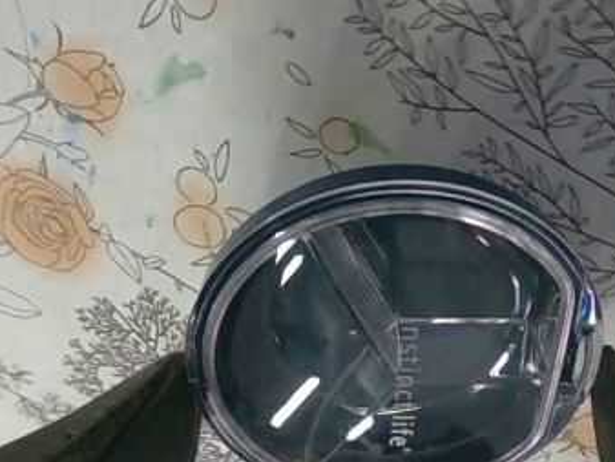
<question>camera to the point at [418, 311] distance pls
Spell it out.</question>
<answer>thirteen centimetres</answer>
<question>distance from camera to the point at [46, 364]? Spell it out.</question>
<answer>twenty-two centimetres</answer>
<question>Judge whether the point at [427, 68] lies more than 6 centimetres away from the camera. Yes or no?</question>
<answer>yes</answer>
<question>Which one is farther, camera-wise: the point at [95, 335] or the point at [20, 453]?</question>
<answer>the point at [95, 335]</answer>
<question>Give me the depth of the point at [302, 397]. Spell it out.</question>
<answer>fourteen centimetres</answer>
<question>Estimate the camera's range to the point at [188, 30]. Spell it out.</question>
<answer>sixteen centimetres</answer>
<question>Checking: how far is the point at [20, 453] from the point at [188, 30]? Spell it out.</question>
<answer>nine centimetres</answer>
